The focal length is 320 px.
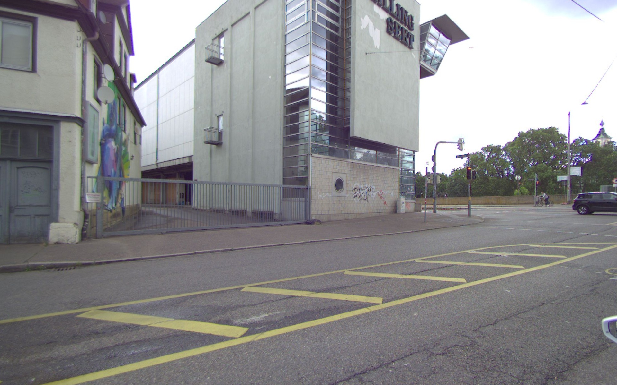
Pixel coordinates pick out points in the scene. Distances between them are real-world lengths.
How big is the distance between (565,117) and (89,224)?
164 ft

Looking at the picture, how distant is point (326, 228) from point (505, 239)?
6.68 meters

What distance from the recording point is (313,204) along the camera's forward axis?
58.4 feet

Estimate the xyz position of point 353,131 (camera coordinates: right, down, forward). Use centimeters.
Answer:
(252, -357, 1858)

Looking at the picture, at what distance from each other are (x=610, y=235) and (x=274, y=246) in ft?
35.9

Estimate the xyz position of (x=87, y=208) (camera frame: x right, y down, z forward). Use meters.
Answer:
(-7.51, 0.43, 10.63)

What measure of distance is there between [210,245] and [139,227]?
5.33 m

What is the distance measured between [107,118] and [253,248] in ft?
32.2

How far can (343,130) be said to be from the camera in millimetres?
20325

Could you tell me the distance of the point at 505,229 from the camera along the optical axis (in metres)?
12.7

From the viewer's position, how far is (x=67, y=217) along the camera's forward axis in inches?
371

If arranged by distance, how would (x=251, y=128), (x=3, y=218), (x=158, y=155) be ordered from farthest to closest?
(x=158, y=155)
(x=251, y=128)
(x=3, y=218)

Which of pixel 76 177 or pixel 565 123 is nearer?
pixel 76 177

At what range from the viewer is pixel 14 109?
8864mm

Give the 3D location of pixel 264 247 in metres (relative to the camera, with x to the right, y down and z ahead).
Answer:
(-1.35, 1.49, 9.35)

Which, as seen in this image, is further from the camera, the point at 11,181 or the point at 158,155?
the point at 158,155

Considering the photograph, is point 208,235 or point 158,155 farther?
point 158,155

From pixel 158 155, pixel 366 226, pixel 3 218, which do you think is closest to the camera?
pixel 3 218

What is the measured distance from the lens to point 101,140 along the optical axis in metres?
12.9

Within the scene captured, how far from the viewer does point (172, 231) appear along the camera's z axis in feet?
38.9

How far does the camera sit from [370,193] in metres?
21.8

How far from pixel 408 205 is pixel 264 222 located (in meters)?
14.4

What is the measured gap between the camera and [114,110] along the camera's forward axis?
16.1 meters
